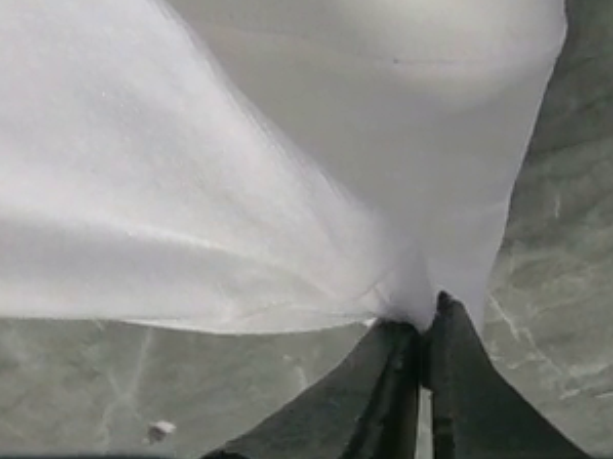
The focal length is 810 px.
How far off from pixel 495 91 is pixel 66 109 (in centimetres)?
8.0

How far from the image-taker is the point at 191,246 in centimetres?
18.4

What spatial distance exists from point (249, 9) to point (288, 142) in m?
0.03

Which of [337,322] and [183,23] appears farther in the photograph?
[337,322]

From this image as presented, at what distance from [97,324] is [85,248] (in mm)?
35

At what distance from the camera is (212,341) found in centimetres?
21.7

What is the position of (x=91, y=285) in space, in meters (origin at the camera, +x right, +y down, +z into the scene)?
(-0.049, 0.013, 0.199)

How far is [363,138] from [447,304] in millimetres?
35

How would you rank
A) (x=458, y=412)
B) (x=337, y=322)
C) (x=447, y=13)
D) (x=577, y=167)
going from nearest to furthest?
(x=458, y=412)
(x=447, y=13)
(x=577, y=167)
(x=337, y=322)

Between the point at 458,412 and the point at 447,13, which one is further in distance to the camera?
the point at 447,13

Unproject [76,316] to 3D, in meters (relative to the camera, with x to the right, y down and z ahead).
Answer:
(-0.056, 0.021, 0.212)

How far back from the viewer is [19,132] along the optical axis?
0.551ft

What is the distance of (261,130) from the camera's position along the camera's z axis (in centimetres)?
15.0

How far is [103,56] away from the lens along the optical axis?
5.88 inches

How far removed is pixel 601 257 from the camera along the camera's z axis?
174mm

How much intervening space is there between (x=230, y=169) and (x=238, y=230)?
18 millimetres

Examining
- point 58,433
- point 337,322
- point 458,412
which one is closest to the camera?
point 458,412

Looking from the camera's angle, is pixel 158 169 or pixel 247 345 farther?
pixel 247 345

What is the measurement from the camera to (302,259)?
172 millimetres

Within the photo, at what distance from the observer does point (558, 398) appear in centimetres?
21.7

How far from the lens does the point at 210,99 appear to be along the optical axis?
14.9 cm

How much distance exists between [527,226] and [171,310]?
87 millimetres

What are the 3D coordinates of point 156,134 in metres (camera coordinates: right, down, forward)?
(-0.028, -0.018, 0.160)
